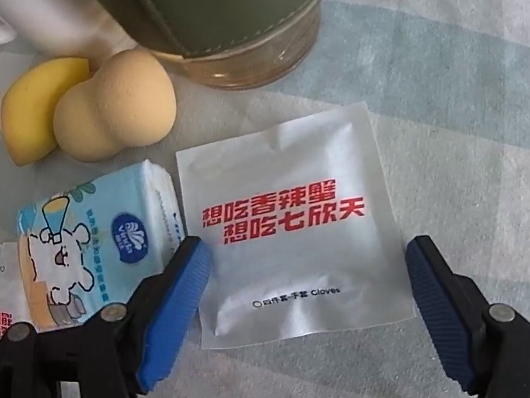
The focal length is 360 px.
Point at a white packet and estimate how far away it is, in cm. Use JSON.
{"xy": [290, 207], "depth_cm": 12.3}
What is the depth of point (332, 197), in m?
0.122
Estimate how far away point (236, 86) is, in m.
0.144
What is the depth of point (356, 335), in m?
0.114
